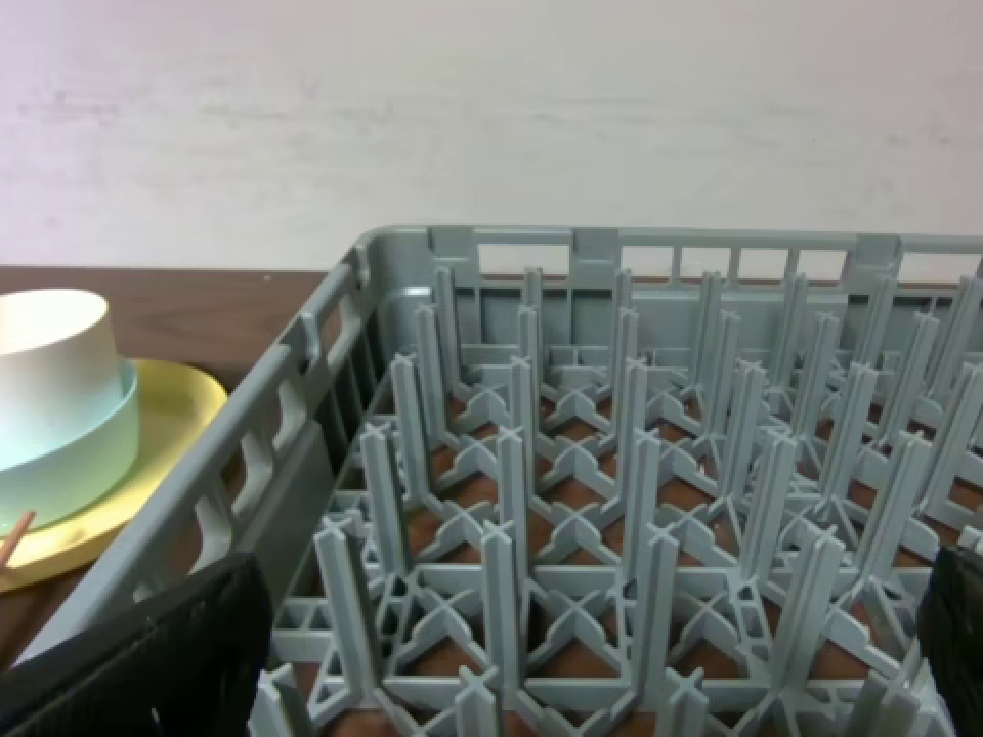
Compute the distance between the fingertips and the large grey plastic rack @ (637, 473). [centimetres] -> That's about 17.7 cm.
